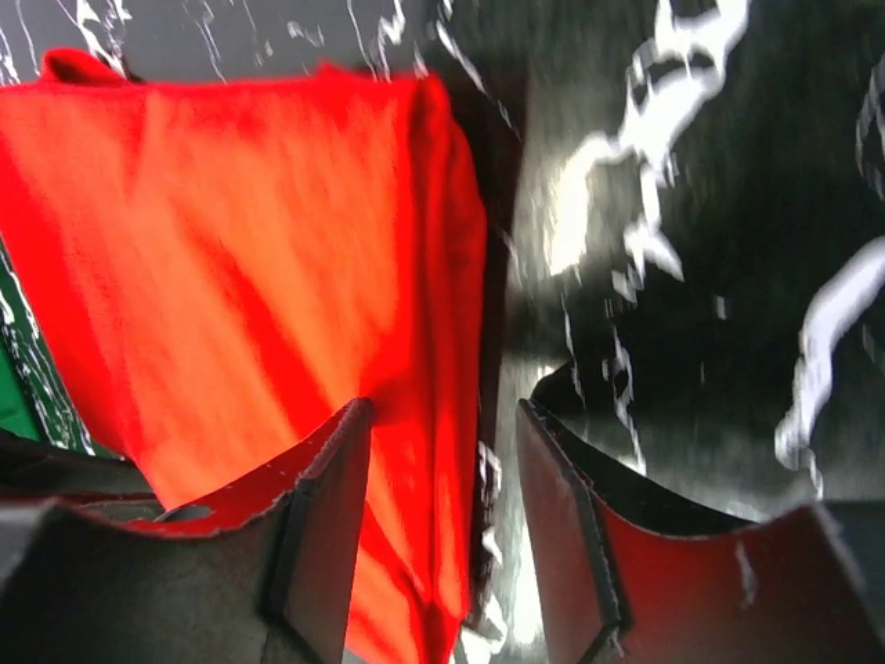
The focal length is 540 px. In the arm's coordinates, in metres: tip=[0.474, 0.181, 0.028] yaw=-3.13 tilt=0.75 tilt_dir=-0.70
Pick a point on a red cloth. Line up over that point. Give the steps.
Red cloth: at (244, 256)
Spot straight below the gripper: (441, 408)
Error right in the picture ~ -0.063 m
Error up in the picture ~ 0.037 m
Picture right, in the arm's axes = (cos(yaw), sin(yaw)) = (cos(-3.13), sin(-3.13)) = (-1.000, -0.012)
Picture up, in the arm's axes = (-sin(yaw), cos(yaw)) = (0.012, -1.000)
Move = error right * picture right + error up * picture up = -0.063 * (-1.000, -0.012) + 0.037 * (0.012, -1.000) = (0.063, -0.036) m
New position = tip + move = (0.474, 0.181) + (0.063, -0.036) = (0.537, 0.145) m
Length of the move = sqrt(0.063**2 + (-0.036)**2) = 0.073 m
Lined up already (within 0.02 m)? 0.073 >= 0.02, so no
